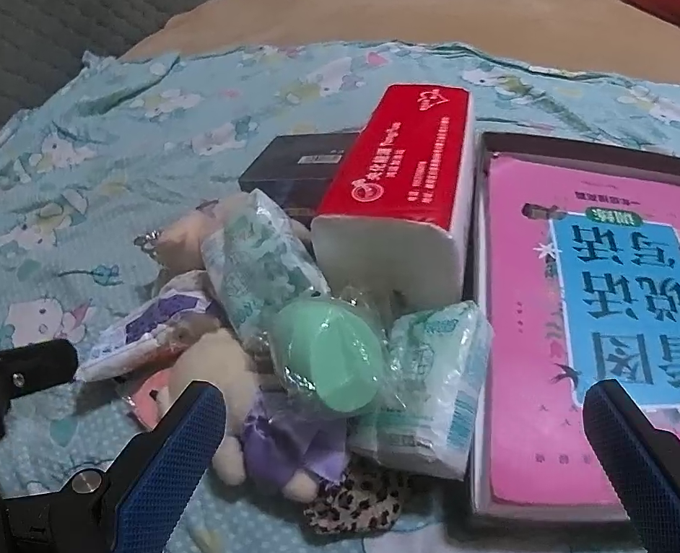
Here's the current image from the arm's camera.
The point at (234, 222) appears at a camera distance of 24.8 centimetres.
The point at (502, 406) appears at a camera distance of 21.8 centimetres.
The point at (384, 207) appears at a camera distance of 21.5 centimetres.
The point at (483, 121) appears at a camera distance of 43.8 centimetres.
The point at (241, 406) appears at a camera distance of 20.0 centimetres.
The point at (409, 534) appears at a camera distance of 18.2 centimetres.
